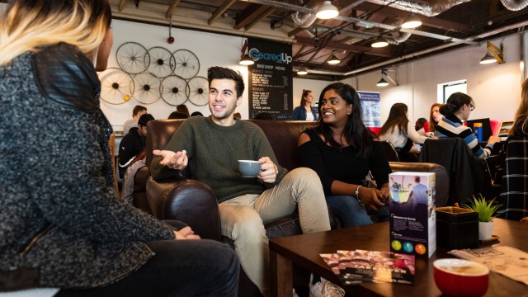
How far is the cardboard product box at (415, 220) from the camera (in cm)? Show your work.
Opposite edges: (415, 172), (417, 257)
Real size ≈ 26.1 cm
Size in the image = √((417 − 415)² + (257 − 172)²) = 85 px
Focal length ≈ 370 px
Depth = focal length × real size / size in the image = 370 × 26.1 / 85 = 113.6 cm
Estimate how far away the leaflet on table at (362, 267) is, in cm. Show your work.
Opposite edges: (321, 258), (414, 257)
Real size ≈ 25.8 cm
Size in the image = √((414 − 321)² + (258 − 257)²) = 93 px
Depth = focal length × real size / size in the image = 370 × 25.8 / 93 = 102.6 cm
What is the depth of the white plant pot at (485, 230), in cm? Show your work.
Opposite edges: (486, 221), (486, 240)
Real size ≈ 6.5 cm
Size in the image = 240 − 221 = 19 px
Depth = focal length × real size / size in the image = 370 × 6.5 / 19 = 126.6 cm
